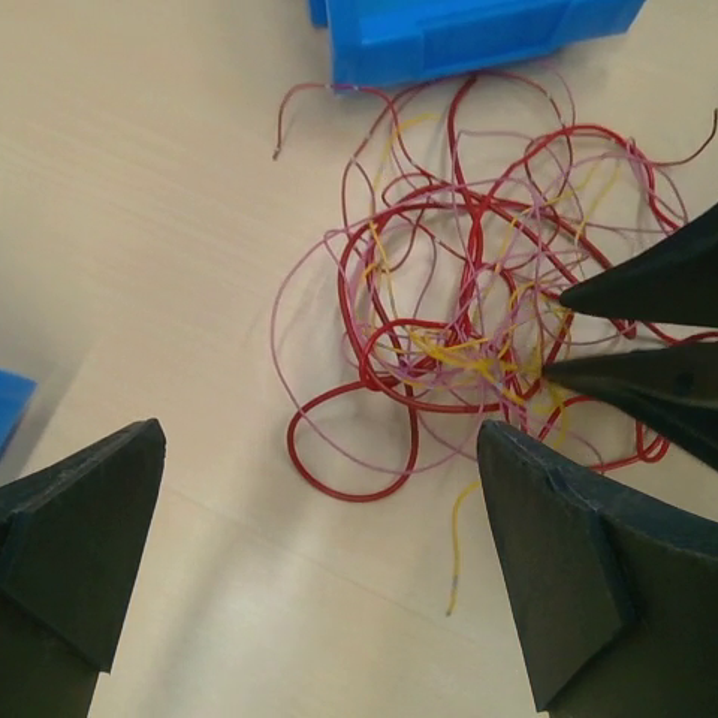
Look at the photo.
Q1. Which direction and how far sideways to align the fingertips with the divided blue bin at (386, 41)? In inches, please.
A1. right by 1in

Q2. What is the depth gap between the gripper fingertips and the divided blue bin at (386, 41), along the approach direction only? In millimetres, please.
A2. ~197mm

